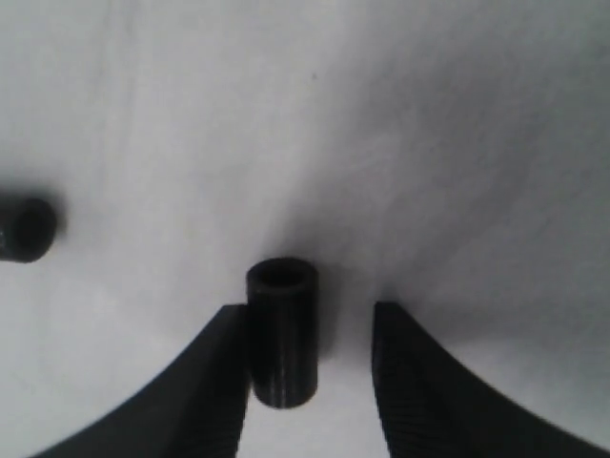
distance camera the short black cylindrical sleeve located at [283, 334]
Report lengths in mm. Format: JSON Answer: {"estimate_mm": 114}
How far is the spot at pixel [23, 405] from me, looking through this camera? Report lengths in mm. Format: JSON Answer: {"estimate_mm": 175}
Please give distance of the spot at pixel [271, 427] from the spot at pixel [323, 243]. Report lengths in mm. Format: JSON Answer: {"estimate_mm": 69}
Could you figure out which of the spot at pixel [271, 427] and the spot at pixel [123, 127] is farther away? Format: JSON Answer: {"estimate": "spot at pixel [271, 427]"}
